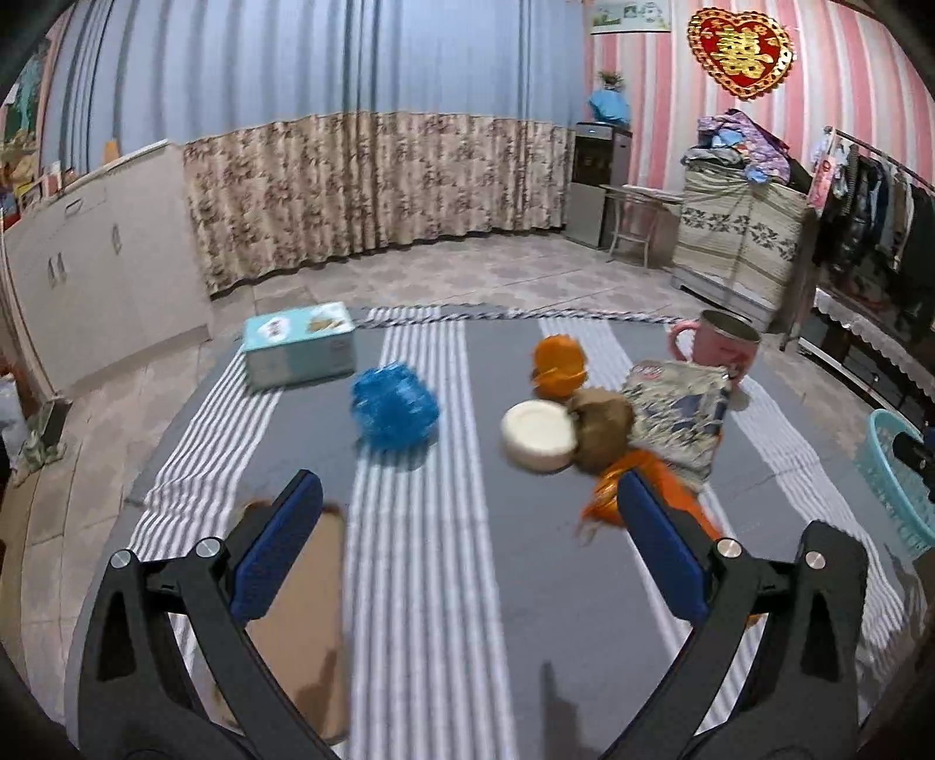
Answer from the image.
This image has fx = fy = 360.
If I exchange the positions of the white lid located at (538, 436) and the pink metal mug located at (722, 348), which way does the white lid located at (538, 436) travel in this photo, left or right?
Right.
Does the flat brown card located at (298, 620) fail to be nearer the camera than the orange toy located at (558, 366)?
No.
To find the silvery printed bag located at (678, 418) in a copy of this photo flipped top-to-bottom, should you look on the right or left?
Right.
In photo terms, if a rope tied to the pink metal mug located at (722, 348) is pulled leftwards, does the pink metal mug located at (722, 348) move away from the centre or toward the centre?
Toward the centre.
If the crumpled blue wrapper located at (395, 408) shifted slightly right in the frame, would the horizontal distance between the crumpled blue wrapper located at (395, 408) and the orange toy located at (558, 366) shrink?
Yes.
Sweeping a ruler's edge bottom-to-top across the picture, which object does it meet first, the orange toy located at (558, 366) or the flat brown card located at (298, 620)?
The flat brown card.
